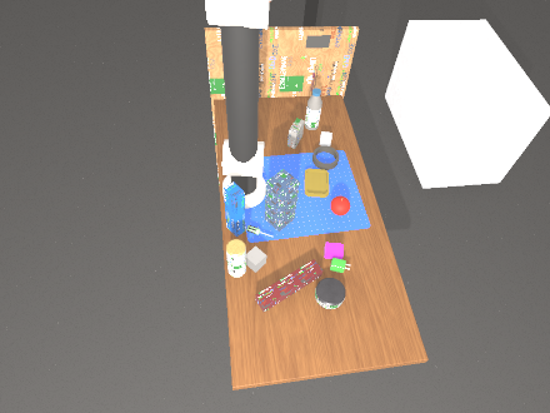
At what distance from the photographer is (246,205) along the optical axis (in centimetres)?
137.3

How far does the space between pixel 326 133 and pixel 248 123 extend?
1.746 feet

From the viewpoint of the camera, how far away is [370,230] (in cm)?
136.1

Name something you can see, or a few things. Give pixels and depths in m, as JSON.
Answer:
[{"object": "tray", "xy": [316, 183], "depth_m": 1.460}, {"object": "box", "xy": [281, 199], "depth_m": 1.204}, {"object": "can", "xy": [330, 293], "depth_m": 1.192}]

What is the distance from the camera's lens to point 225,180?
55.35 inches

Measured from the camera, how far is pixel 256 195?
4.516 feet

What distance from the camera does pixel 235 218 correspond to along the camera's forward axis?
4.062 feet

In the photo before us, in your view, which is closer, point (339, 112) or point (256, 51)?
point (256, 51)

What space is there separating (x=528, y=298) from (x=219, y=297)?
1.469m

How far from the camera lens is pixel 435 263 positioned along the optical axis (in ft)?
6.855

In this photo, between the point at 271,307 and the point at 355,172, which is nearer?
the point at 271,307

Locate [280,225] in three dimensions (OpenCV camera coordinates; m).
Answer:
(0.018, 0.060, 1.317)

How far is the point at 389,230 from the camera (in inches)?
86.18

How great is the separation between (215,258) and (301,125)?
84.8 cm

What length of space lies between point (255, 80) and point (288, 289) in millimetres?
566

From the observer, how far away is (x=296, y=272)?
122.2 centimetres

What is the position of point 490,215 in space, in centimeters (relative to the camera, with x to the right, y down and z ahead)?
(117.9, 5.2, 227.7)
